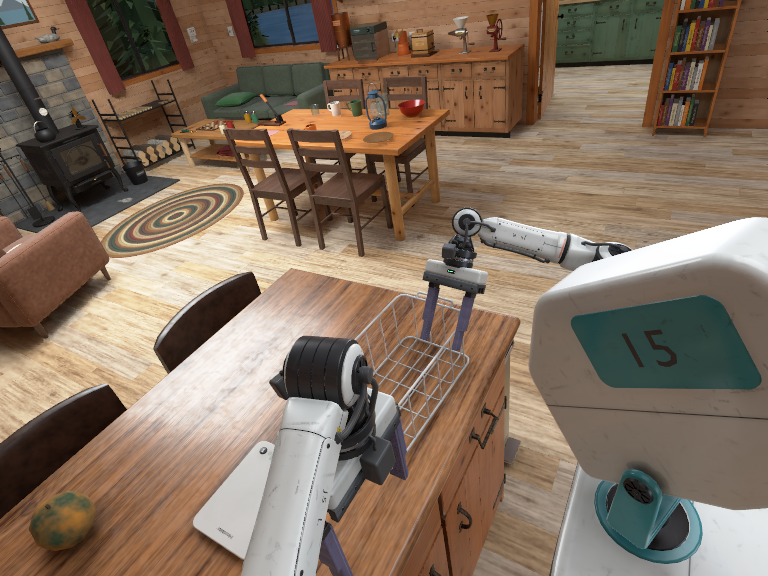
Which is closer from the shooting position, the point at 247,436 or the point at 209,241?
the point at 247,436

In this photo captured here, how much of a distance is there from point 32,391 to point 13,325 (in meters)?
0.62

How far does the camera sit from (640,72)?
6.26m

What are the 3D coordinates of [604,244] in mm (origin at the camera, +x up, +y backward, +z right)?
(84, -886, 425)

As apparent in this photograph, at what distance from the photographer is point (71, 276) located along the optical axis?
3.33 metres

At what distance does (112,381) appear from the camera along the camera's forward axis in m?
2.73

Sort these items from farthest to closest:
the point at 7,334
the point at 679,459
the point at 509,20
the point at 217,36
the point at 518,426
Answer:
the point at 217,36
the point at 509,20
the point at 7,334
the point at 518,426
the point at 679,459

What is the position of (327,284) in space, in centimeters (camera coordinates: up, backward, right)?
(1.2, -158.2, -19.5)

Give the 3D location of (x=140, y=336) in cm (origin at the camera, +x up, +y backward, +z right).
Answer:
(-32.2, -305.0, -161.8)

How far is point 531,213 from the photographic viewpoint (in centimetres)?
359.9

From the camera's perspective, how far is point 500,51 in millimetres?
4647

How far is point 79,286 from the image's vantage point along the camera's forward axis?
3405 mm

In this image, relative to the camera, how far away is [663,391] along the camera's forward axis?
35.8cm

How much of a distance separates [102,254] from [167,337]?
2.69 meters

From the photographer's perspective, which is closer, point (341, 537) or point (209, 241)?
point (341, 537)

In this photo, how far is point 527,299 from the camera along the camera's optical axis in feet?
9.09

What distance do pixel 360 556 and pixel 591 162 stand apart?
4196 millimetres

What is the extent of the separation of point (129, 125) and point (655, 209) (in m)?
6.14

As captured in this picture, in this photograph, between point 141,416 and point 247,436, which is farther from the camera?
point 141,416

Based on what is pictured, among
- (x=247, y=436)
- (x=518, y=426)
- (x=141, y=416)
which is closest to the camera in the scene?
(x=247, y=436)

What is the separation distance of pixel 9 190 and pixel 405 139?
417.0 centimetres

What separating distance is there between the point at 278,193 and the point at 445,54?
8.922ft

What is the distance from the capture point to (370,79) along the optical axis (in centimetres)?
531.7
